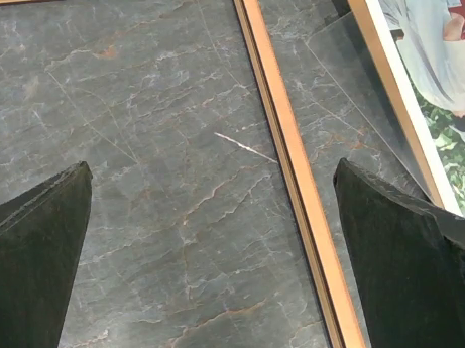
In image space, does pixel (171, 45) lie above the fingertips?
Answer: yes
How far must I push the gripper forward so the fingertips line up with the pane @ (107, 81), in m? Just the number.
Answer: 0.211
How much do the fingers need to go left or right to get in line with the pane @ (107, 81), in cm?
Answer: left by 10.4
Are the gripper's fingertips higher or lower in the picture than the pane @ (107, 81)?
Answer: lower
